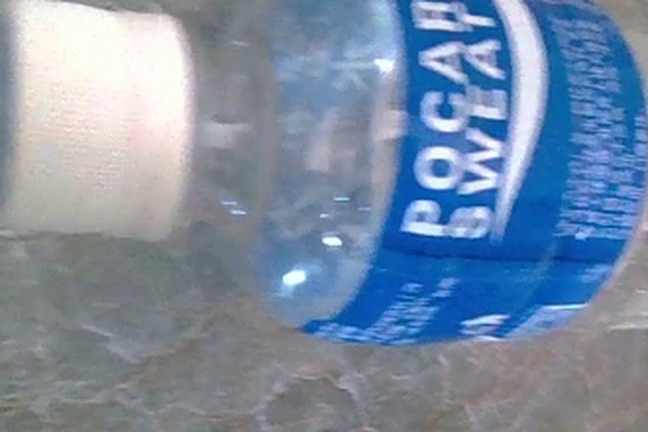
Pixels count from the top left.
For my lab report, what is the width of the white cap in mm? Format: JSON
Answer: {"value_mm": 22}
